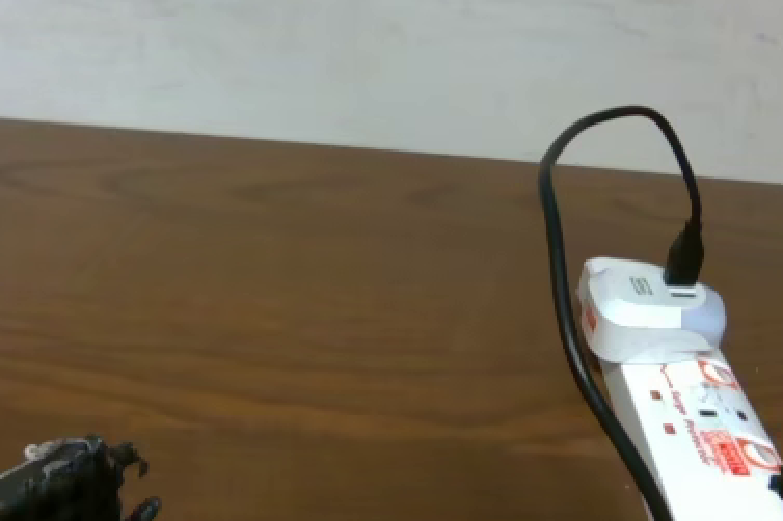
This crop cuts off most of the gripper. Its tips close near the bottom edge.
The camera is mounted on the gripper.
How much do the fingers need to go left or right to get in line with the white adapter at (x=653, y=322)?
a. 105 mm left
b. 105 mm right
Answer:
b
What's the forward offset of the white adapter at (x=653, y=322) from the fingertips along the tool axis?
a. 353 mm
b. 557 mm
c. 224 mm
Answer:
c
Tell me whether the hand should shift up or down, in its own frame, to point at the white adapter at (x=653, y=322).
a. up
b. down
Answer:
b
